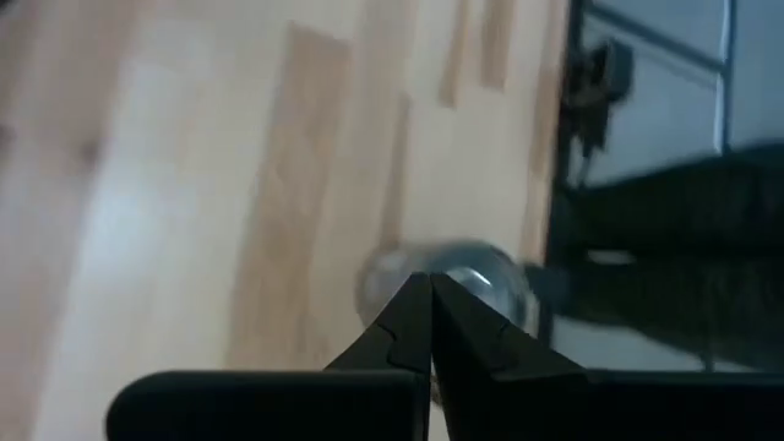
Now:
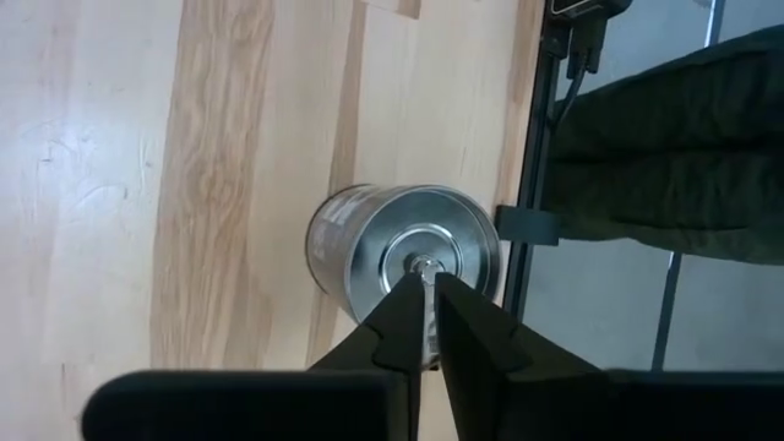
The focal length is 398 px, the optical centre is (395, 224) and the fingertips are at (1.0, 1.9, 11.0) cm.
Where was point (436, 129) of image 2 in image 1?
[469, 195]
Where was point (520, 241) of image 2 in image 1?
[545, 302]
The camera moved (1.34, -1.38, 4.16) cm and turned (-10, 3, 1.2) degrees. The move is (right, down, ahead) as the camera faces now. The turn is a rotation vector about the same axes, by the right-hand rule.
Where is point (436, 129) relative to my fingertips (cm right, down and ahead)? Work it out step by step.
In image 1: (469, 195)
Lens distortion: small
Corrected for the turn = (469, 195) rotated by (10, -3, -1.2) degrees = (448, 123)
Disparity in x = 448 - 436 = 12 px
Pixels from centre = 448 - 395 = 53 px
Depth = (focal length · move right - pixels from centre · move ahead) / disparity = (398 · 1.34 - 53 · 4.16) / 12 = (533.32 - 220.48) / 12 = 312.84 / 12 = 26.1 cm
Right of the camera = (x - centre x) · depth / focal length = (436 - 395) · 26.1 / 398 = 2.7 cm
Down from the camera = (y - centre y) · depth / focal length = (129 - 224) · 26.1 / 398 = -6.2 cm
Offset = (right, down, depth) - fingertips = (2.7, -6.2, 26.1) - (1.0, 1.9, 11.0) = (1.7, -8.1, 15.1) cm
Between the fingers? no
